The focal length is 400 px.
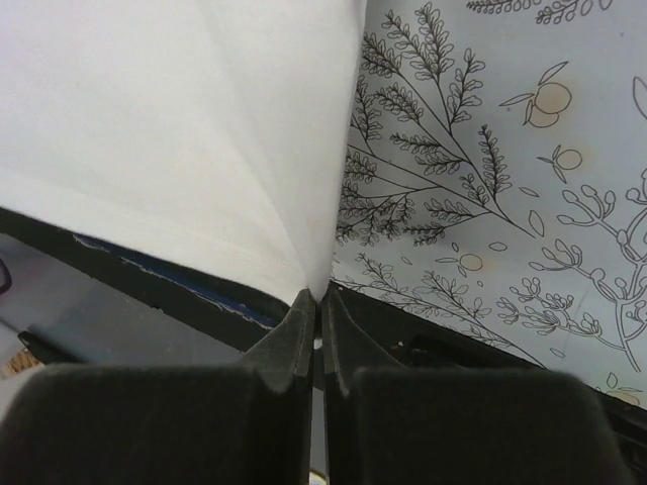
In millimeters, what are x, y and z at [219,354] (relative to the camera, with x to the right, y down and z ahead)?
(-88, 91, 337)

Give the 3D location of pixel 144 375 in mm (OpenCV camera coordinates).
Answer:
(-15, 11, 34)

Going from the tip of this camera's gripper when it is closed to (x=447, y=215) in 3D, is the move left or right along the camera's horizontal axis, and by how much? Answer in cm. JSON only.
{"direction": "right", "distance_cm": 4.9}

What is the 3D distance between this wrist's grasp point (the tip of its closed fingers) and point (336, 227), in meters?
0.04

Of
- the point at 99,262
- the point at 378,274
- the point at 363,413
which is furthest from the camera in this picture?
the point at 99,262

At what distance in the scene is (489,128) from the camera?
0.416 ft

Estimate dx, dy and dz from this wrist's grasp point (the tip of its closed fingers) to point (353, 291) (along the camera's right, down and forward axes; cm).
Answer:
(1.7, 0.4, 5.8)

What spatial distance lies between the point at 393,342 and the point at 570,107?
0.15 metres

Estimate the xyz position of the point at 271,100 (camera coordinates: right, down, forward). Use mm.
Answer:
(-19, -54, 146)

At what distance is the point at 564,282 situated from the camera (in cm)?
14.9

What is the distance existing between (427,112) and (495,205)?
4.2cm

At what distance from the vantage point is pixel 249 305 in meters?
0.27

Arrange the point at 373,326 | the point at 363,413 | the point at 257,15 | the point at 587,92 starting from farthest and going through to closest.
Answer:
the point at 373,326
the point at 257,15
the point at 587,92
the point at 363,413

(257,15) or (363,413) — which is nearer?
(363,413)

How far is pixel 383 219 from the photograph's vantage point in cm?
16.9

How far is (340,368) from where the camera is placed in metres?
0.08

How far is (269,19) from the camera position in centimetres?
12.9

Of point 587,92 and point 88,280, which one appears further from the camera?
point 88,280

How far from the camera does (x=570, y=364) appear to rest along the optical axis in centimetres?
17.3

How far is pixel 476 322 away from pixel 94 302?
0.37 meters

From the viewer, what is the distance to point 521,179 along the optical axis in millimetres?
132

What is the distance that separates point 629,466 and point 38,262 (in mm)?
485

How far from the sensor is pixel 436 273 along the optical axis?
17.5 centimetres

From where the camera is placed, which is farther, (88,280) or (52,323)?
(52,323)

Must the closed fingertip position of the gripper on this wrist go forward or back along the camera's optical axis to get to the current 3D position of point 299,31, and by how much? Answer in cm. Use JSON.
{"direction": "back", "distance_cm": 2.1}

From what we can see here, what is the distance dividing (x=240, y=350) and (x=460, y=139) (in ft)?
0.79

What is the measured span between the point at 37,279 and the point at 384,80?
0.46m
